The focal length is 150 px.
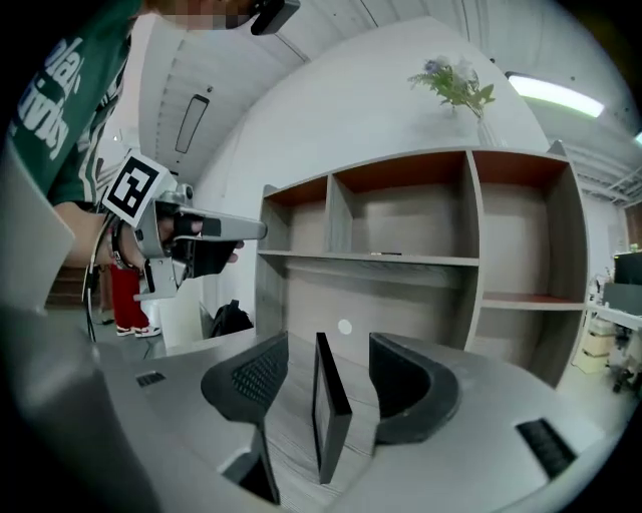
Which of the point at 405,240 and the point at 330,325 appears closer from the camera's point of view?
the point at 405,240

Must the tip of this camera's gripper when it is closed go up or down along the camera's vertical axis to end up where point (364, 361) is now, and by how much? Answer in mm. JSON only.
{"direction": "down", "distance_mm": 265}

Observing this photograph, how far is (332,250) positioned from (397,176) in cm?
25.9

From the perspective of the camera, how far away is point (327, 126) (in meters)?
0.569

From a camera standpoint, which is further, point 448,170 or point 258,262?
point 258,262

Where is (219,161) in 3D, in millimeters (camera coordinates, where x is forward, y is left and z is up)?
(1724, 1491, 1370)

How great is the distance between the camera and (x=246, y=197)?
966 mm

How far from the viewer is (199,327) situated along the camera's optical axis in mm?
887

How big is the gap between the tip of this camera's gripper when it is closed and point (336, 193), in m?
0.353

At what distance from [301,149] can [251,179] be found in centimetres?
49.7

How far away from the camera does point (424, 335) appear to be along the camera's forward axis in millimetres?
316

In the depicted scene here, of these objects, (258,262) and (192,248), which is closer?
(192,248)

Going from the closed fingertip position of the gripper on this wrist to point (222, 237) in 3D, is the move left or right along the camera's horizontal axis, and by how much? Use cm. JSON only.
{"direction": "left", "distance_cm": 9.5}

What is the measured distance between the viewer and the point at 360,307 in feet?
1.404

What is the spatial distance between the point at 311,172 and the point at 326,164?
0.079 metres

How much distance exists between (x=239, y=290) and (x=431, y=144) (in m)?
1.228

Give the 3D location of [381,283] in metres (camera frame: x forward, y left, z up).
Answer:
(0.398, -0.162, -0.073)

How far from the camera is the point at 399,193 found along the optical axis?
0.390 m

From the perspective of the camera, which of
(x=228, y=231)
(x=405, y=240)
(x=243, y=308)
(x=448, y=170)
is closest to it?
(x=228, y=231)

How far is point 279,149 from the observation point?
2.545ft

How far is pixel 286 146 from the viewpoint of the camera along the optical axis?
73.5cm

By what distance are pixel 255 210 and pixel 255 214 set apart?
0.029 meters

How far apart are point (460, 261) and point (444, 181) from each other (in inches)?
9.90

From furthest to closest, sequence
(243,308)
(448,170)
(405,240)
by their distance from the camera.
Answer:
(243,308), (405,240), (448,170)

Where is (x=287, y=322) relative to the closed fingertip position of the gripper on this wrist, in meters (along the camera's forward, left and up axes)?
(0.508, 0.145, -0.230)

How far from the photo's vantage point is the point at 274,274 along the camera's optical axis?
2.052 feet

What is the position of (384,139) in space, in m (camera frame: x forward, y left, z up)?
(0.420, -0.211, 0.399)
